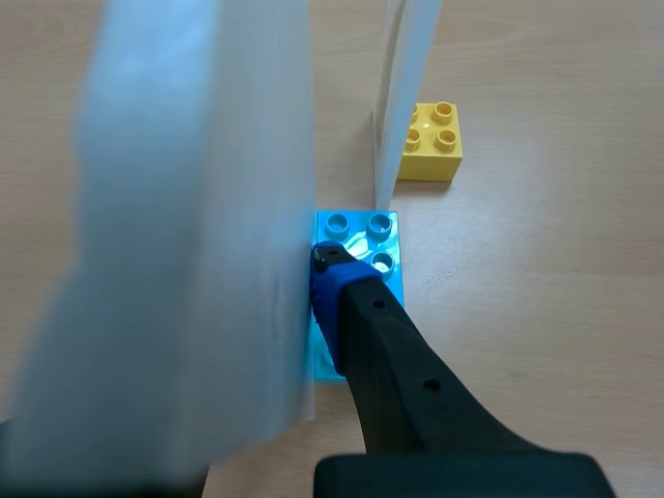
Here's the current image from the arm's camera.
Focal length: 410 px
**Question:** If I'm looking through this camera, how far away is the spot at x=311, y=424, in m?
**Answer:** 0.162 meters.

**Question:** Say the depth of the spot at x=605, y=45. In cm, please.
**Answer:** 25.2 centimeters.

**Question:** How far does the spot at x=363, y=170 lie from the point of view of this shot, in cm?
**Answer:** 21.4 centimeters.

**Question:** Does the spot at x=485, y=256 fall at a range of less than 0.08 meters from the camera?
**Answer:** No.

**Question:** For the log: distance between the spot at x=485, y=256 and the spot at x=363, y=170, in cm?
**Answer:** 7.5 centimeters.

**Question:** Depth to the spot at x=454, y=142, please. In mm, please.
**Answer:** 187 millimeters.

